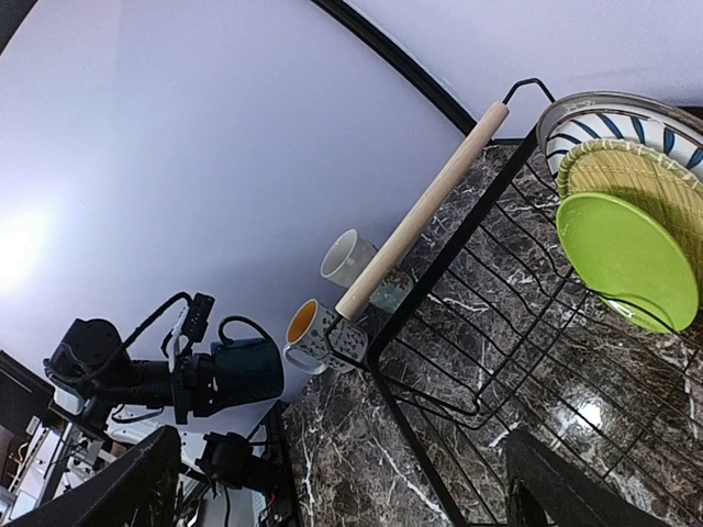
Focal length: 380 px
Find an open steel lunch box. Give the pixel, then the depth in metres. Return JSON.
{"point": null, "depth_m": null}
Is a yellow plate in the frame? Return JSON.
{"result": true}
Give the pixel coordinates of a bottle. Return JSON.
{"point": null}
